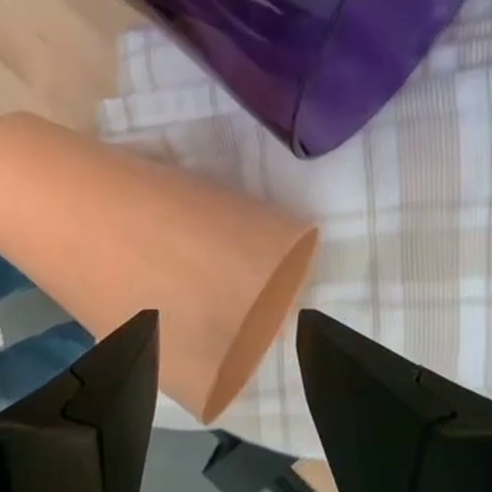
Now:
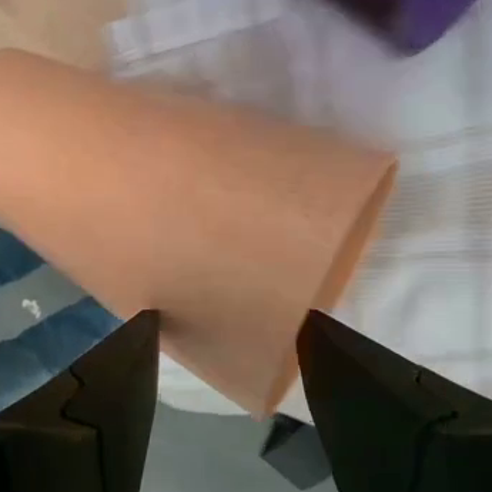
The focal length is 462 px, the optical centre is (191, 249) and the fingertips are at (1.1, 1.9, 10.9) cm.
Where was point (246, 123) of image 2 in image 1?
[205, 189]
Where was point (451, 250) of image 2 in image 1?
[353, 299]
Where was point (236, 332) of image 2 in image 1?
[188, 351]
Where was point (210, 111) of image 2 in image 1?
[178, 178]
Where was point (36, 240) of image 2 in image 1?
[29, 265]
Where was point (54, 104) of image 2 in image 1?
[56, 164]
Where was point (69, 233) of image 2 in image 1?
[60, 263]
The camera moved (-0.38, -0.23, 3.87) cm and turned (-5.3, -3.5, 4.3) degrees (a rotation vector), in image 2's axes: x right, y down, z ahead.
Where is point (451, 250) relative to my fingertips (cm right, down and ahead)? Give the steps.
Match in image 1: (353, 299)
Lens distortion: small
Corrected for the turn = (353, 299) rotated by (5.3, 3.5, -4.3) degrees = (386, 243)
Disparity in x = 386 - 451 = -65 px
Pixels from centre = 386 - 191 = 195 px
Depth = (focal length · move right - pixels from centre · move ahead) / disparity = (462 · (-0.38) - 195 · 3.87) / (-65) = (-175.56 - 754.65) / (-65) = -930.21 / (-65) = 14.3 cm
Right of the camera = (x - centre x) · depth / focal length = (451 - 191) · 14.3 / 462 = 8.0 cm
Down from the camera = (y - centre y) · depth / focal length = (250 - 249) · 14.3 / 462 = 0.0 cm
Offset = (right, down, depth) - fingertips = (8.0, 0.0, 14.3) - (1.1, 1.9, 10.9) = (6.9, -1.9, 3.4) cm
Would closing now pinch that exact spot? no
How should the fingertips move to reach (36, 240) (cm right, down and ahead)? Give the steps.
Match in image 1: (29, 265)
Lens distortion: small
Corrected for the turn = (29, 265) rotated by (5.3, 3.5, -4.3) degrees = (60, 233)
Disparity in x = 60 - 36 = 24 px
Pixels from centre = 60 - 191 = -131 px
Depth = (focal length · move right - pixels from centre · move ahead) / disparity = (462 · (-0.38) - (-131) · 3.87) / 24 = (-175.56 - (-506.97)) / 24 = 331.41 / 24 = 13.8 cm
Right of the camera = (x - centre x) · depth / focal length = (36 - 191) · 13.8 / 462 = -4.6 cm
Down from the camera = (y - centre y) · depth / focal length = (240 - 249) · 13.8 / 462 = -0.3 cm
Offset = (right, down, depth) - fingertips = (-4.6, -0.3, 13.8) - (1.1, 1.9, 10.9) = (-5.7, -2.2, 2.9) cm
Would closing now pinch that exact spot? no
